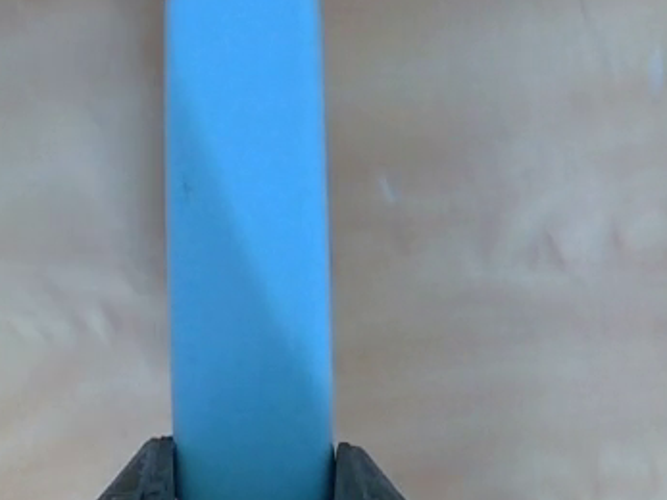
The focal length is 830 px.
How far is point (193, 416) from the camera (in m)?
0.14
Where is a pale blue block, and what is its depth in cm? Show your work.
Location: (250, 295)
Edge pixels: (167, 247), (326, 242)
Size in the image = sqrt((326 - 167)^2 + (247 - 242)^2) = 159 px
True size: about 2.6 cm
Distance = focal length * true size / size in the image = 830 * 2.6 / 159 = 13.6 cm
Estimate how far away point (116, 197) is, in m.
0.20
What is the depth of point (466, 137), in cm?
19.1
